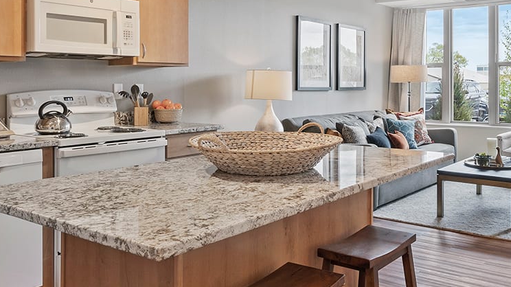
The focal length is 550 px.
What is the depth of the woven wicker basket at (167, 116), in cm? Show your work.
Edge pixels: (153, 115), (182, 115)
Actual span ~ 21.5 cm
Span in pixels = 182 - 153 = 29 px
Depth = focal length * actual span / span in pixels = 550 * 21.5 / 29 = 407.8 cm
